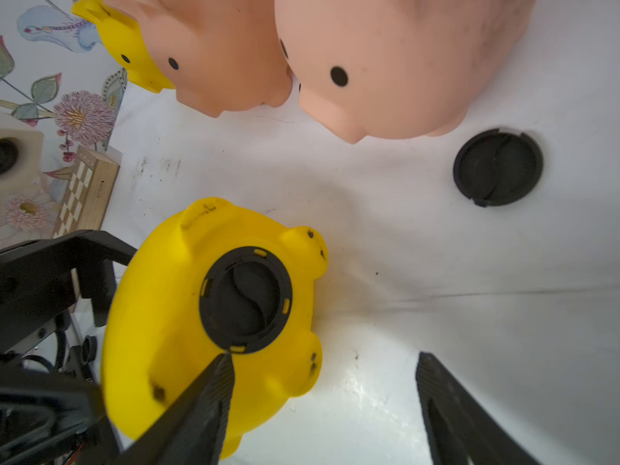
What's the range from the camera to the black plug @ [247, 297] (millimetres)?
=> It's roughly 127 millimetres from the lens.
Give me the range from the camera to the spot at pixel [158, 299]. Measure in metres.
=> Estimated at 0.112 metres.
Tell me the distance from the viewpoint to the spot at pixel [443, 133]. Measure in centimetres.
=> I'd estimate 14.0 centimetres.
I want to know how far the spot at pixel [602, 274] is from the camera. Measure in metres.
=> It's about 0.099 metres away.
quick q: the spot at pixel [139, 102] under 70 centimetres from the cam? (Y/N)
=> Y
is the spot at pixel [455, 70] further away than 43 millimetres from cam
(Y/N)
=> Y
